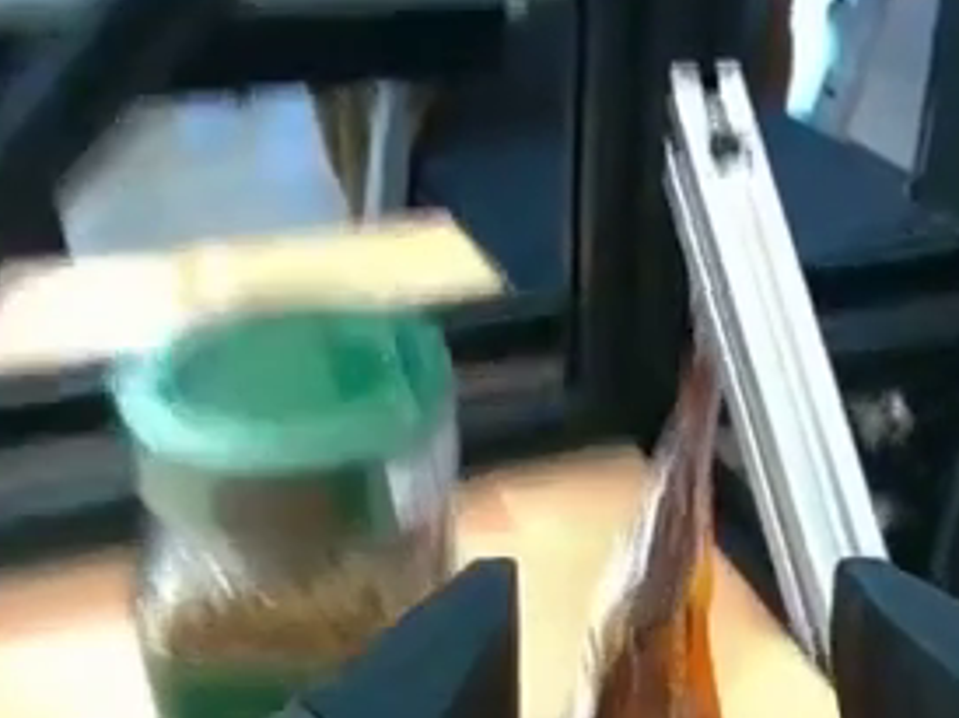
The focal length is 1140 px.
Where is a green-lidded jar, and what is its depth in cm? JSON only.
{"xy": [288, 411], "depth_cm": 14.8}
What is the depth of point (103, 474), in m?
0.287
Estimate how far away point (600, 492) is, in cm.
31.1
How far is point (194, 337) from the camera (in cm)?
15.8
